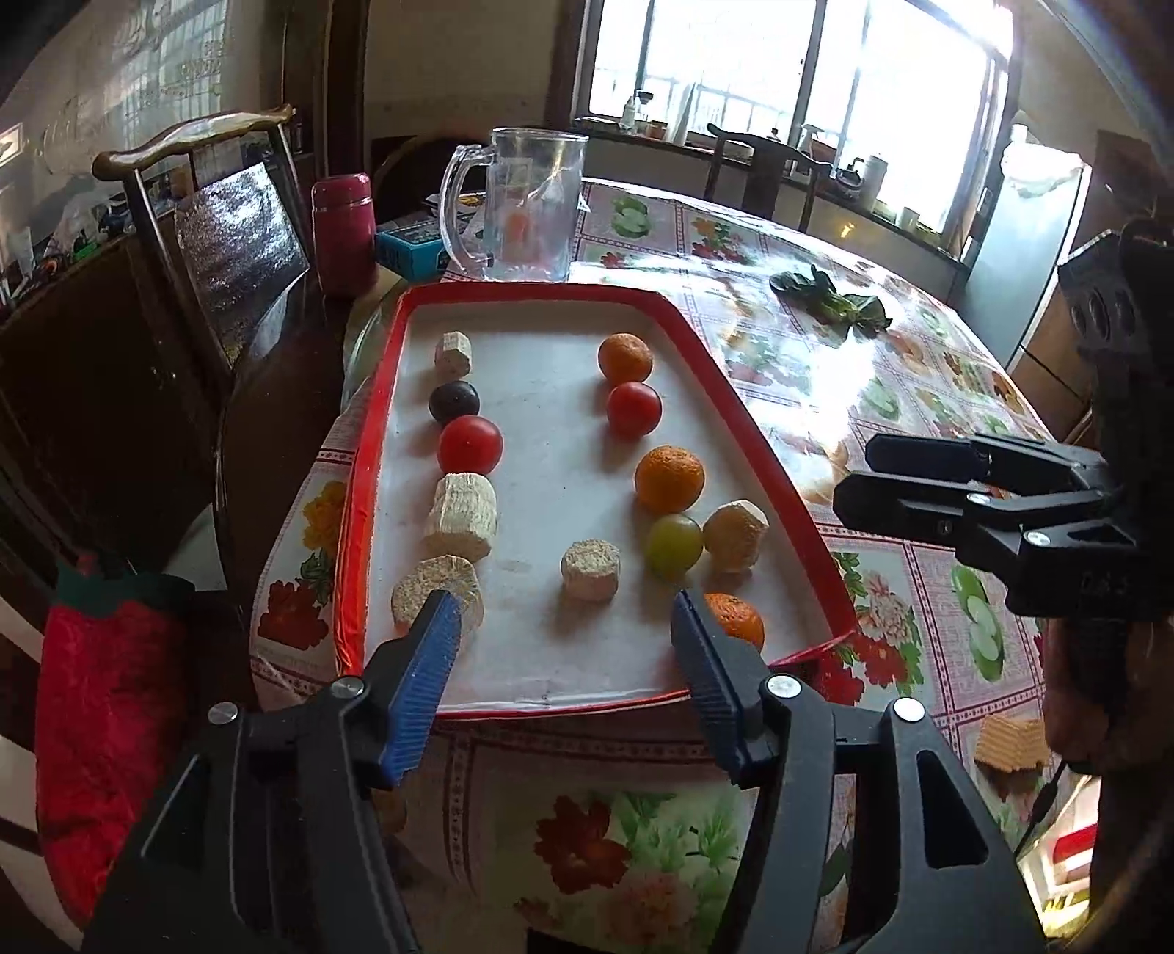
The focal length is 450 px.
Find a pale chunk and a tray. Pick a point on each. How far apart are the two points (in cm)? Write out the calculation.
Pale chunk: at (462, 521), depth: about 17.4 cm
Tray: at (544, 654), depth: about 16.8 cm
Offset across the image: about 6.1 cm
Depth offset = 17.4 - 16.8 = 0.6 cm
Total distance = sqrt(offset across the image^2 + depth offset^2) = sqrt(6.1^2 + 0.6^2) = 6.1 cm
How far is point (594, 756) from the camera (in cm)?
14.3
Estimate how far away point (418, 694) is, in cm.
8.2
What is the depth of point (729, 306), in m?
0.418
